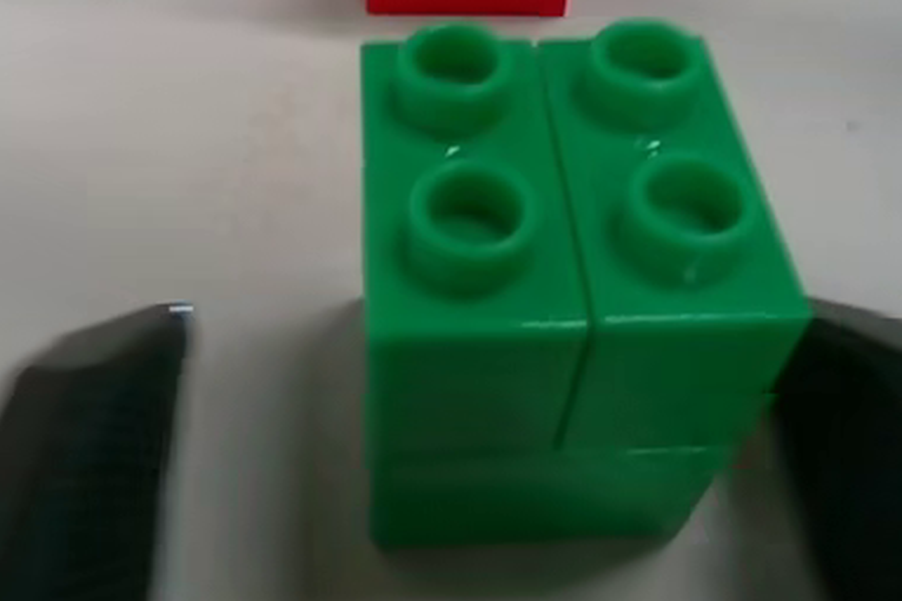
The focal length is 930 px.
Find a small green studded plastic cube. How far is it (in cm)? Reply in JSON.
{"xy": [469, 258], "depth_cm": 6.4}
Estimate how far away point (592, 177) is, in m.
0.075
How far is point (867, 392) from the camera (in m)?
0.081
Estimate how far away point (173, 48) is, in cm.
13.4
